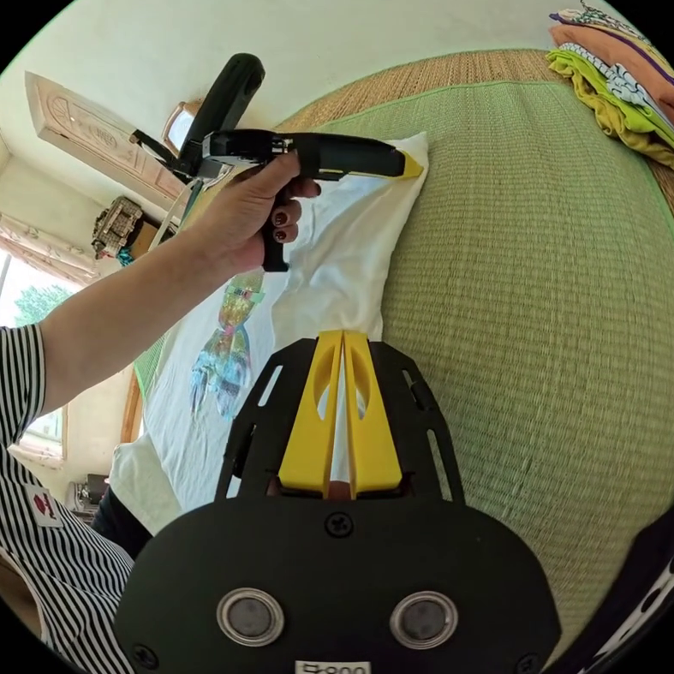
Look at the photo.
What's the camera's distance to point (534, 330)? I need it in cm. approximately 12.0 centimeters
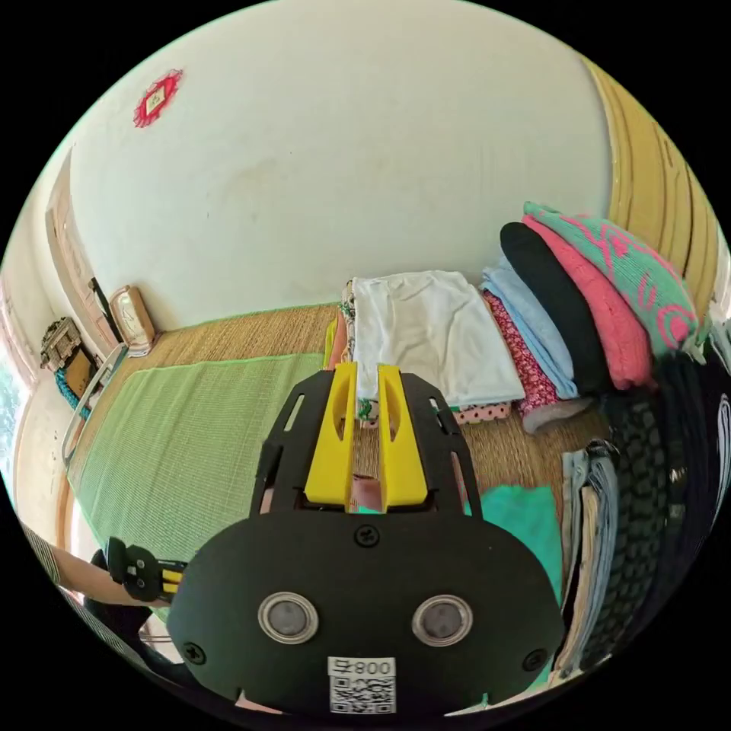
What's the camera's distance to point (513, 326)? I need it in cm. approximately 42.2 centimeters
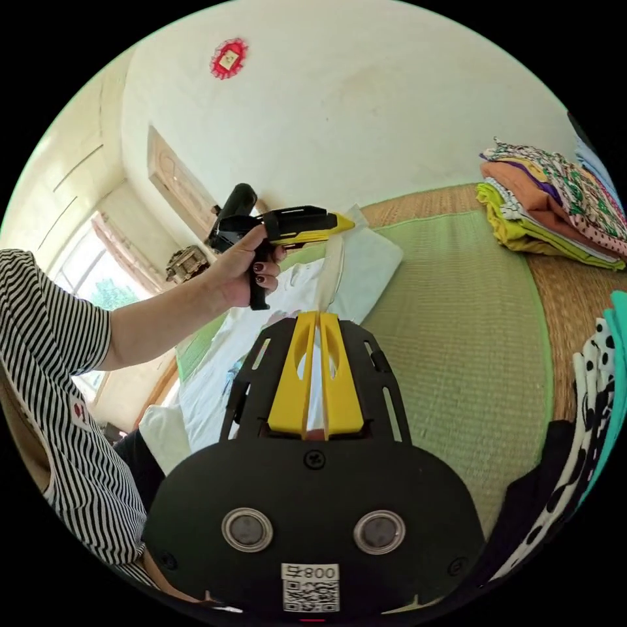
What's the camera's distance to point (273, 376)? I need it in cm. approximately 7.5 centimeters
